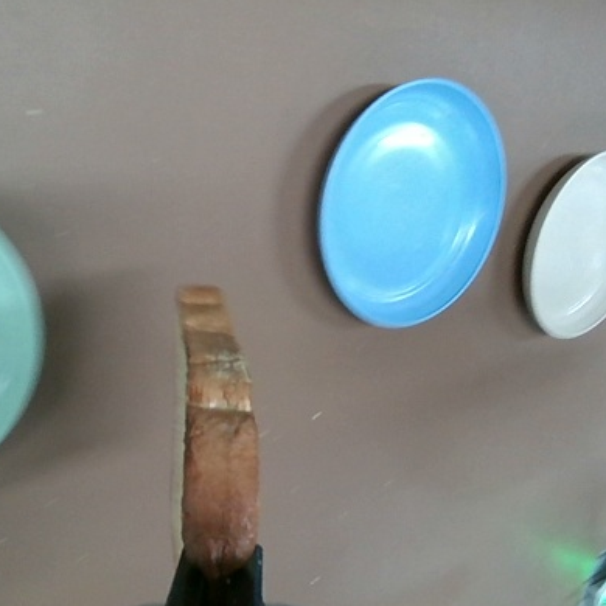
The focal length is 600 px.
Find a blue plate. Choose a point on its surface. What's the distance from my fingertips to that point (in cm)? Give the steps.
Where the fingertips would meet: at (220, 579), depth ~ 16.4 cm
Blue plate: at (414, 190), depth ~ 50.6 cm
Ahead = object depth - fingertip depth = 50.6 - 16.4 = 34.2 cm
Right of the fingertips ~ 14.1 cm
Down from the fingertips ~ -19.8 cm
Distance = sqrt(ahead**2 + right**2 + down**2) = sqrt(34.2**2 + 14.1**2 + (-19.8)**2) = 42.0 cm
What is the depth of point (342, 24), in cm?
43.0
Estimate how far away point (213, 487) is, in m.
0.133
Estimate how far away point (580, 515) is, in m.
0.870
